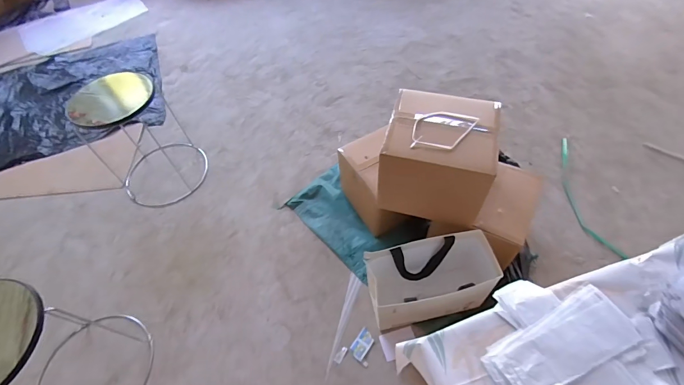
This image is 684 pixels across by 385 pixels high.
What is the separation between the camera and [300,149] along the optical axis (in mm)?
1610

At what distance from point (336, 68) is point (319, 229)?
1085 mm

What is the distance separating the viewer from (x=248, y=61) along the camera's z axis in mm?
2046

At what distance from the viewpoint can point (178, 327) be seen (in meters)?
1.170

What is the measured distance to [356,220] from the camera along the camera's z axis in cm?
137.8

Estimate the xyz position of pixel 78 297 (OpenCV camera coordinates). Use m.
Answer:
(-0.954, 0.381, 1.246)

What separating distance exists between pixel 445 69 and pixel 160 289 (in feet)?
6.136

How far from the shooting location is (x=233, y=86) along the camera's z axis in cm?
194.0

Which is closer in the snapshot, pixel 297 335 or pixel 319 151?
pixel 297 335

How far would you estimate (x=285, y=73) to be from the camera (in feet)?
6.519

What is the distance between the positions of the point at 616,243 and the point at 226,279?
1.453 meters

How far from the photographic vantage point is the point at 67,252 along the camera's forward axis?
1.357m

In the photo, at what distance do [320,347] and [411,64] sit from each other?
5.510ft

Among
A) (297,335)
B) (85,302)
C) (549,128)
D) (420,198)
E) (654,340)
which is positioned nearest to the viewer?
(654,340)

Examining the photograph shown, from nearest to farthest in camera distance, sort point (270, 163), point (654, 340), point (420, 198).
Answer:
1. point (654, 340)
2. point (420, 198)
3. point (270, 163)

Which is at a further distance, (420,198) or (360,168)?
(360,168)

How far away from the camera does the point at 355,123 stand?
1.678 metres

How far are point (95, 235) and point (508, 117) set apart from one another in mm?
1992

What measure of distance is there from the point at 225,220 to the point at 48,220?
812mm

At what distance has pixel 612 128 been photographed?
1.665m

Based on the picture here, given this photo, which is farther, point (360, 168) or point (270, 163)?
point (270, 163)

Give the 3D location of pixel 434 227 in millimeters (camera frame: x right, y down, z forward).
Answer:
(304, 116, 1134)

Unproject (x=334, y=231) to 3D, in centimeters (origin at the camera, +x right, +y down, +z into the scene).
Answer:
(-2.9, 14.8, 131.0)
